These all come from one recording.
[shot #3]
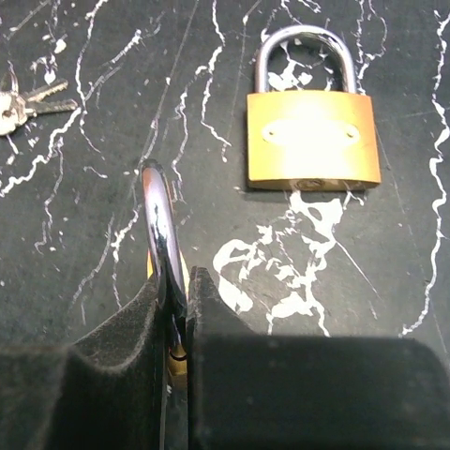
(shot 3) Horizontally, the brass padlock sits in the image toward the right.
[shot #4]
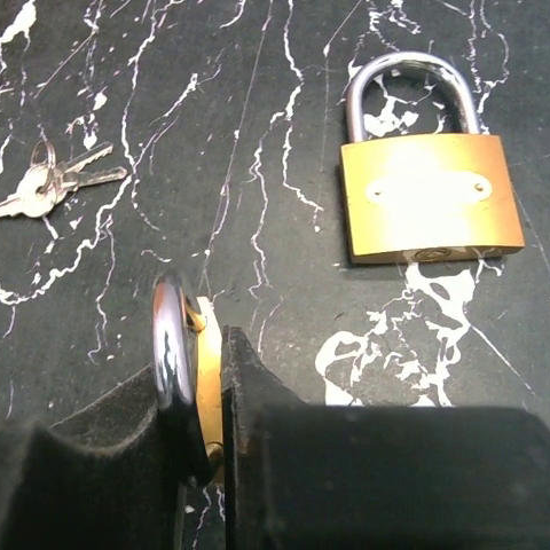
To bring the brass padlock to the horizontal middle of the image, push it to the left.
